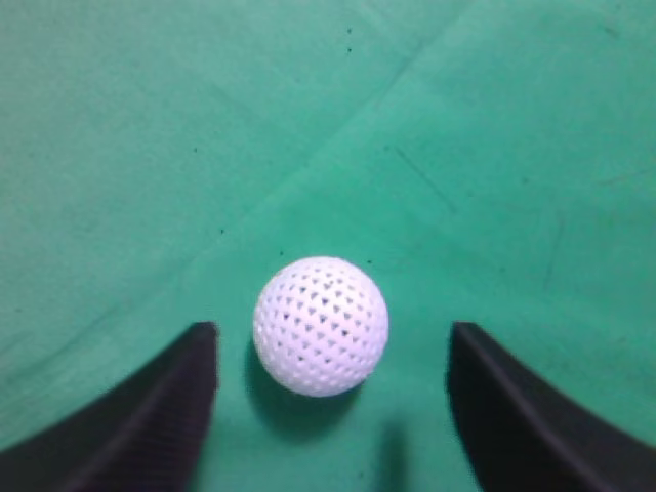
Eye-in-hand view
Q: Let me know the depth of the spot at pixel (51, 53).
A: ~164 mm
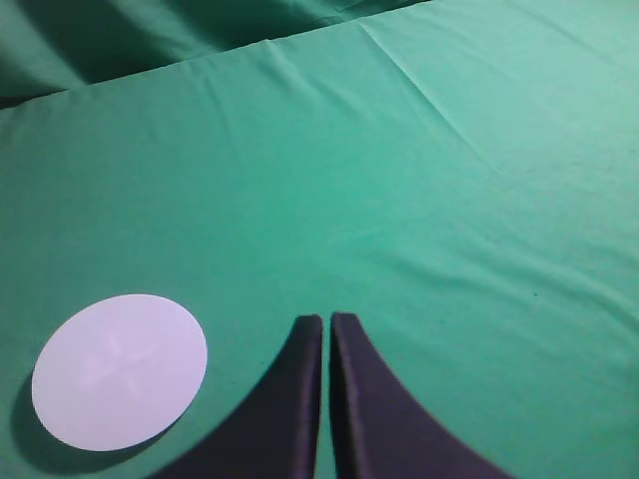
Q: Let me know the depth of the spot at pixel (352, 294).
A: ~393 mm
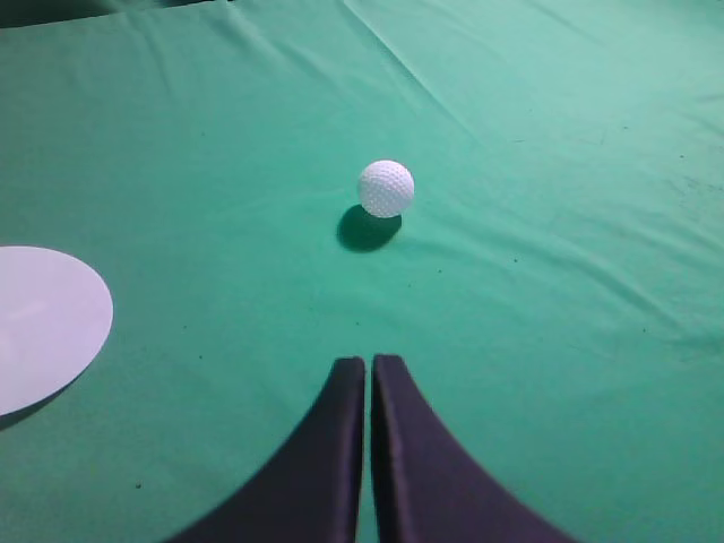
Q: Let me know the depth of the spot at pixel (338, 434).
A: ~85 mm
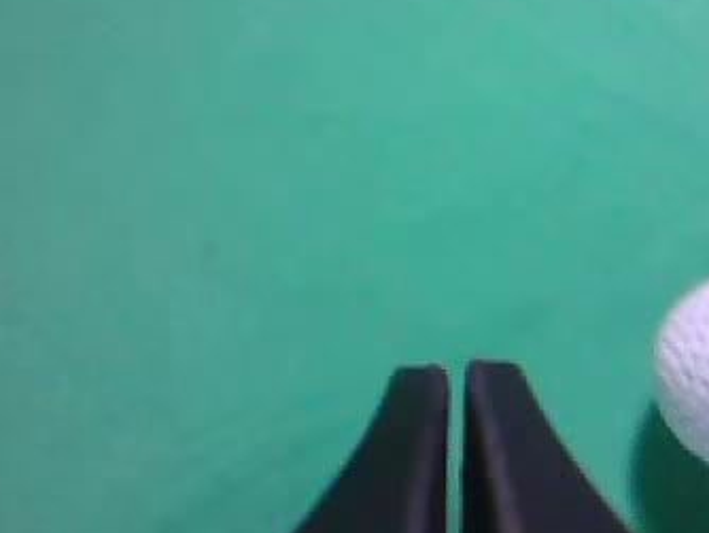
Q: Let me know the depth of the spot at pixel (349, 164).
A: ~271 mm
